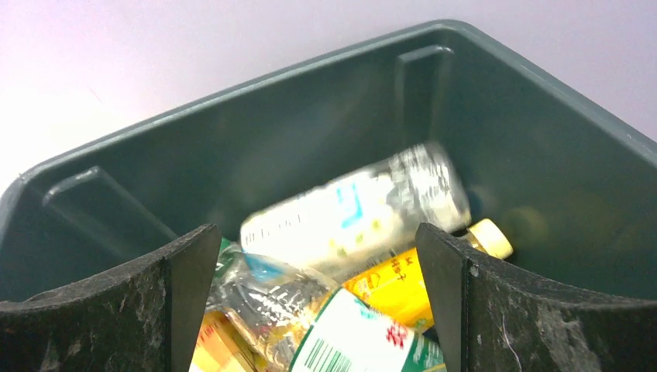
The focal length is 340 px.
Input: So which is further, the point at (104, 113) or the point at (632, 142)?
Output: The point at (104, 113)
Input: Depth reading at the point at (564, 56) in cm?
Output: Roughly 24.7 centimetres
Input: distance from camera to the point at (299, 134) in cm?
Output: Roughly 25.7 centimetres
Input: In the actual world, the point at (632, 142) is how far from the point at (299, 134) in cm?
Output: Roughly 19.4 centimetres
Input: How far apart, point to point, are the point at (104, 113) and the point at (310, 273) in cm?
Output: Roughly 26.6 centimetres
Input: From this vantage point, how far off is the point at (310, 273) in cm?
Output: Roughly 23.3 centimetres
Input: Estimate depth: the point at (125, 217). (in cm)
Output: Roughly 24.3 centimetres
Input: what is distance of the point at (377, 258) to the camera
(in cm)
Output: Roughly 24.4 centimetres
